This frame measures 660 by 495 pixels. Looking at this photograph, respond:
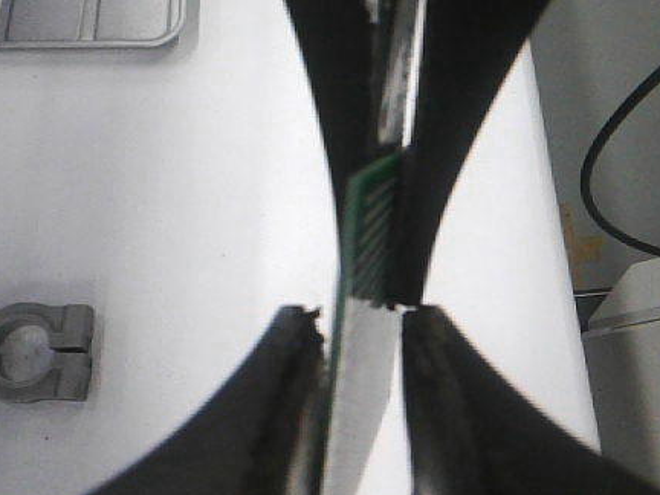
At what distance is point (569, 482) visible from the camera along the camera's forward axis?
69 mm

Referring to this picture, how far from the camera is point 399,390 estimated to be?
33.0cm

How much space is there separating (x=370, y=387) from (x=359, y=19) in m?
0.070

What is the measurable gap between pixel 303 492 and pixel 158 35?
0.322 meters

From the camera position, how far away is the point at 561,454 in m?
0.075

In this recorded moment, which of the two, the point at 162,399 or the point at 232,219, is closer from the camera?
the point at 162,399

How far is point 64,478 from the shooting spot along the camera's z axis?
317 mm

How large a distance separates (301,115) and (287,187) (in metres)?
0.039

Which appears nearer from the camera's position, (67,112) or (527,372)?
(527,372)

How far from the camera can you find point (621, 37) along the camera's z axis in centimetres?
114.4

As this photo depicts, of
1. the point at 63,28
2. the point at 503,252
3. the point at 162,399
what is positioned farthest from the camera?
the point at 63,28

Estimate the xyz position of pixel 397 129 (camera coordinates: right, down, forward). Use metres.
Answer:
(0.011, -0.019, 0.118)

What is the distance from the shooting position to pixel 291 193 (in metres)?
0.356

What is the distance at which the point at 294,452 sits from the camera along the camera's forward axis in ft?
0.315

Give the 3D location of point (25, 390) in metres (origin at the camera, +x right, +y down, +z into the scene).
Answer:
(-0.123, 0.057, 0.317)

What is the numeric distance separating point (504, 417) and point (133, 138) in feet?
1.024

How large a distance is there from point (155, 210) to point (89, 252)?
0.034 metres

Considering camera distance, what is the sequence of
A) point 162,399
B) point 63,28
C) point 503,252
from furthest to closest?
point 63,28 > point 503,252 > point 162,399

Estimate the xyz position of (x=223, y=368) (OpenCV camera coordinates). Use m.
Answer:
(-0.046, 0.052, 0.331)

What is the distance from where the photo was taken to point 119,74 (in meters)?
0.375

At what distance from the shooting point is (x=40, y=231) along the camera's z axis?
0.350m

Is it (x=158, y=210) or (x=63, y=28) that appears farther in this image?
(x=63, y=28)
